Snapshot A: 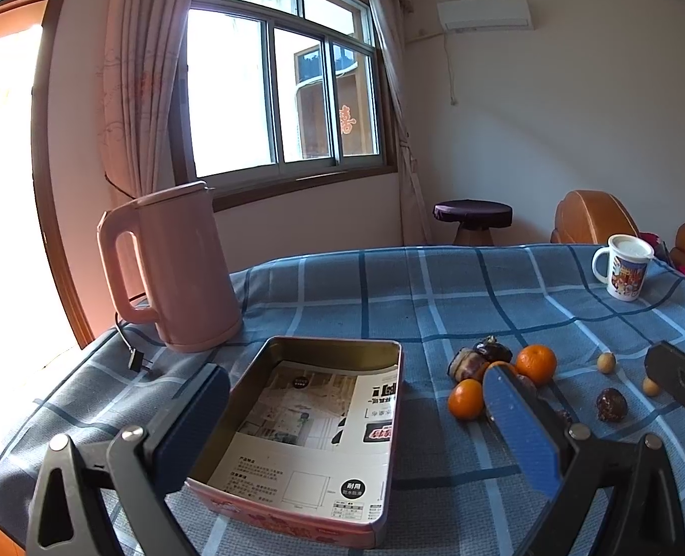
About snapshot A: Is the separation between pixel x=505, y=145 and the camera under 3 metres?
Yes

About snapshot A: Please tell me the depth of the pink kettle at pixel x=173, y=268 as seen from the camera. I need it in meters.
0.37 metres

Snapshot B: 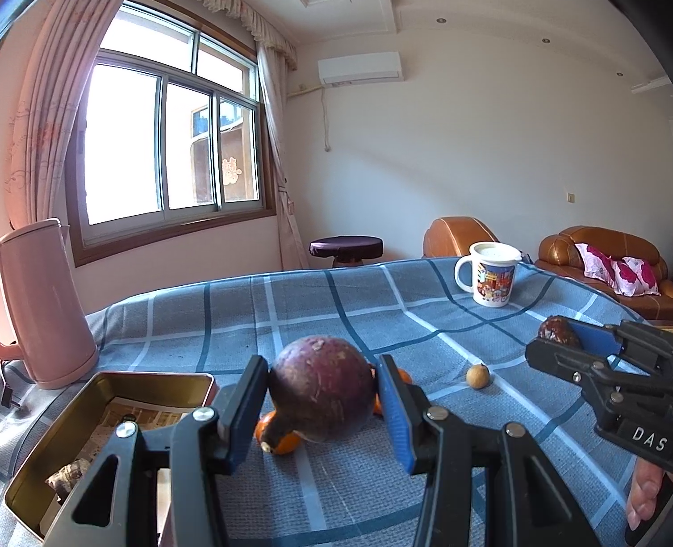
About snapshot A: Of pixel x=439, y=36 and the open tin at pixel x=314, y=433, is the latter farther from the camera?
No

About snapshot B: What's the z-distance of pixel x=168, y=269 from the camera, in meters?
1.24 metres

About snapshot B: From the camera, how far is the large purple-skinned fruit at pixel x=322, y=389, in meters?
0.10 metres

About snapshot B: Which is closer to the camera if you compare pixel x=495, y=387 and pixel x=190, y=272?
Pixel x=495, y=387

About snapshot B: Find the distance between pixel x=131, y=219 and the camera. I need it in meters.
1.05 metres

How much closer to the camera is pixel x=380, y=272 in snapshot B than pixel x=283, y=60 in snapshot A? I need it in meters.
0.92 metres

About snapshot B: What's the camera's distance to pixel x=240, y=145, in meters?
2.04 metres

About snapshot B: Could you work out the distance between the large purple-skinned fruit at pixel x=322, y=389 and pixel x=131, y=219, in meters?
1.42 metres

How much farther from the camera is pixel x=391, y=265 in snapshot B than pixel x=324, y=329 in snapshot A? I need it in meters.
0.07 metres

